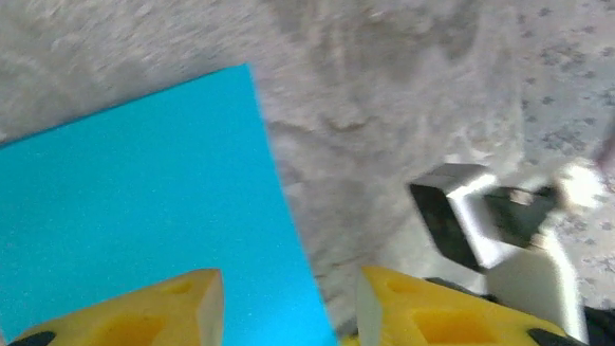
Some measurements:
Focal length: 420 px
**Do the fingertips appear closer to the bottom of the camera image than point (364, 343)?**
No

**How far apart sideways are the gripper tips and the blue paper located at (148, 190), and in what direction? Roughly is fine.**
4 centimeters to the left

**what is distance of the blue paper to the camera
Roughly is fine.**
Approx. 13 centimeters

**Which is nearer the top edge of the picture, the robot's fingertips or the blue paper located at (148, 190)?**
The blue paper located at (148, 190)

